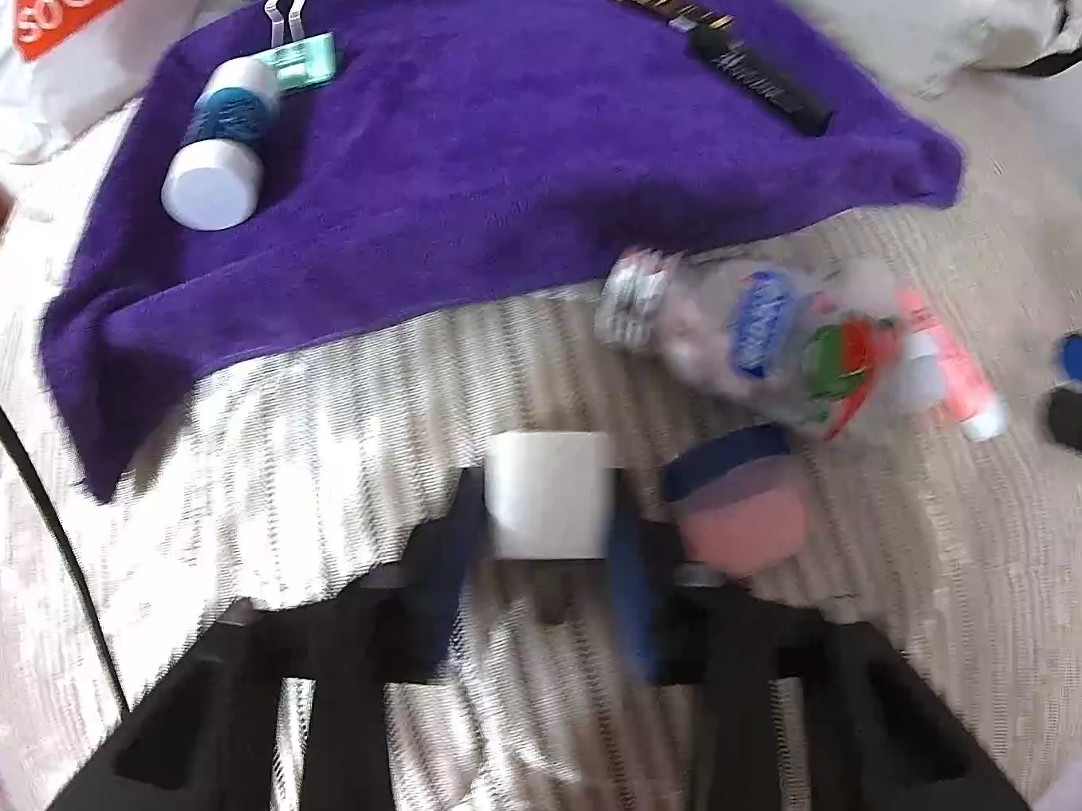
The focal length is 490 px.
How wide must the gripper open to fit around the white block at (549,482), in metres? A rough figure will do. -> 0.03 m
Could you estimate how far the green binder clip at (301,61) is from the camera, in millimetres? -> 185 mm
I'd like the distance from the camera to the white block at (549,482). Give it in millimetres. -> 104 mm
